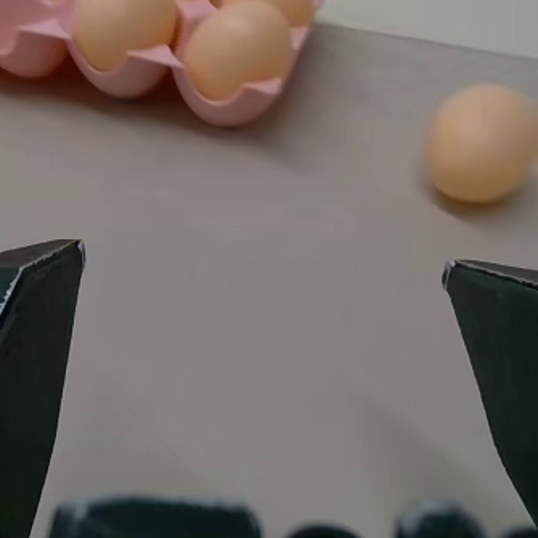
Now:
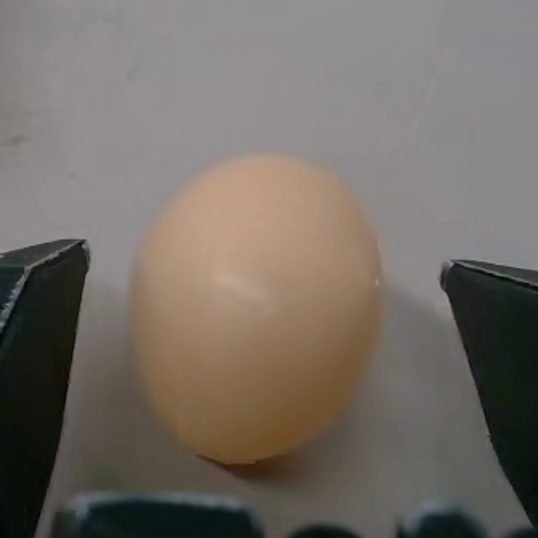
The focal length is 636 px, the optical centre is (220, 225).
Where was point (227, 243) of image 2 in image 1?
[469, 104]
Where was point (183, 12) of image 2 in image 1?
[449, 59]
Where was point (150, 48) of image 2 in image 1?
[429, 71]
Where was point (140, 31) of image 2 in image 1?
[424, 64]
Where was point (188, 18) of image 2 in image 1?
[452, 62]
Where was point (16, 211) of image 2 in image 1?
[360, 119]
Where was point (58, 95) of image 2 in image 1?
[380, 82]
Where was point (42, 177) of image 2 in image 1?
[372, 110]
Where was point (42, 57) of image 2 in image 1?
[372, 67]
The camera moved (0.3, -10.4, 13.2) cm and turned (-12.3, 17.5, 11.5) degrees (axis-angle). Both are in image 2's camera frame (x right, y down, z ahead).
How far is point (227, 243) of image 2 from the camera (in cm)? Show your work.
Match in image 1: (469, 104)
Lens distortion: small
Corrected for the turn = (469, 104) rotated by (12.3, -17.5, -11.5) degrees = (231, -62)
Disparity in y = -62 - 243 = -305 px
Pixels from centre = -62 - 225 = -287 px
Depth = (focal length * move down - pixels from centre * move ahead) / disparity = (636 * (-10.4) - (-287) * 13.2) / (-305) = (-6614.4 - (-3788.4)) / (-305) = -2826 / (-305) = 9.3 cm
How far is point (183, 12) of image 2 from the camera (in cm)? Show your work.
Match in image 1: (449, 59)
Lens distortion: small
Corrected for the turn = (449, 59) rotated by (12.3, -17.5, -11.5) degrees = (204, -110)
Disparity in y = -110 - 12 = -122 px
Pixels from centre = -110 - 225 = -335 px
Depth = (focal length * move down - pixels from centre * move ahead) / disparity = (636 * (-10.4) - (-335) * 13.2) / (-122) = (-6614.4 - (-4422)) / (-122) = -2192.4 / (-122) = 18.0 cm
